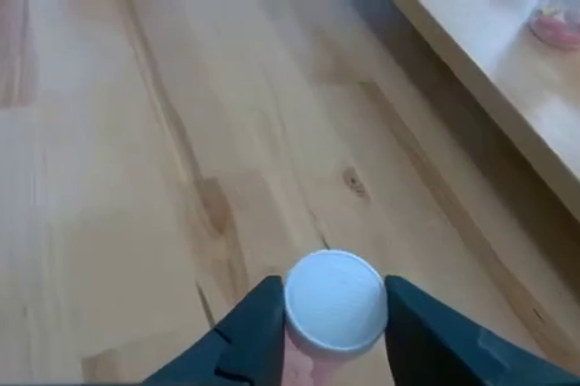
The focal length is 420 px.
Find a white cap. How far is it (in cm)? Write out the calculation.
Pixel: (335, 302)
Endpoints: (335, 249), (335, 357)
Size in pixels = 357 - 249 = 108 px
True size: about 2.8 cm
Depth = focal length * true size / size in pixels = 420 * 2.8 / 108 = 10.9 cm
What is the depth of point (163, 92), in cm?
21.5
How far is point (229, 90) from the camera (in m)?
0.224
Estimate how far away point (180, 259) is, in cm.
16.6
